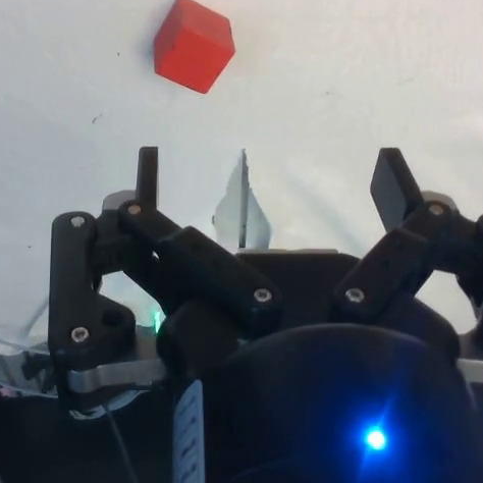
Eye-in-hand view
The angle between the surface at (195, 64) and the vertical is 86°.
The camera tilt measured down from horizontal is 41°.
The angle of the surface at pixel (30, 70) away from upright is 90°.
